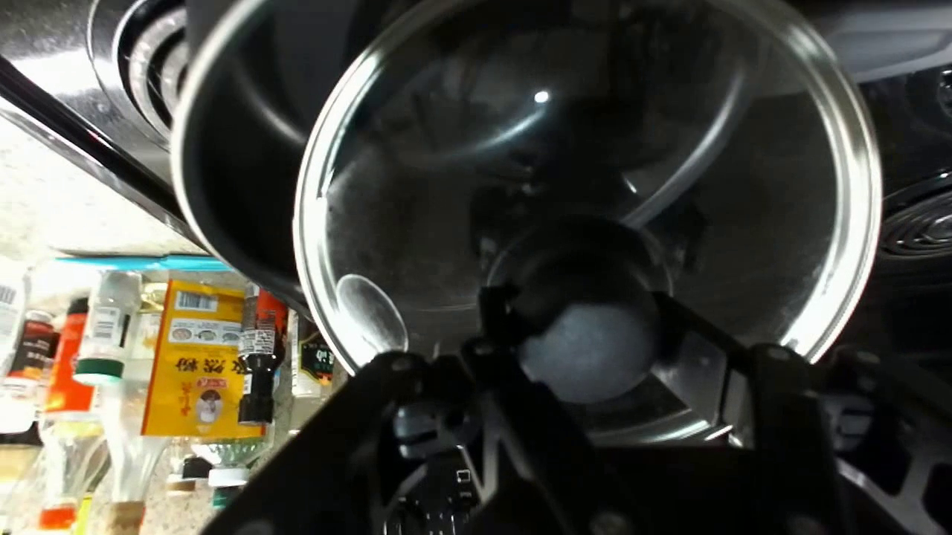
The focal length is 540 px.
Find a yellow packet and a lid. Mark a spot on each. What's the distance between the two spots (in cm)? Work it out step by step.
Yellow packet: pixel (196, 385), depth: about 59.0 cm
Lid: pixel (223, 476), depth: about 60.4 cm
Difference in the image plane: about 10.7 cm
Depth difference = 60.4 - 59.0 = 1.4 cm
Total distance = sqrt(difference in the image plane^2 + depth difference^2) = sqrt(10.7^2 + 1.4^2) = 10.8 cm
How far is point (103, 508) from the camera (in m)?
0.564
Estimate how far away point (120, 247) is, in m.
0.535
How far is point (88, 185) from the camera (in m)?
0.436
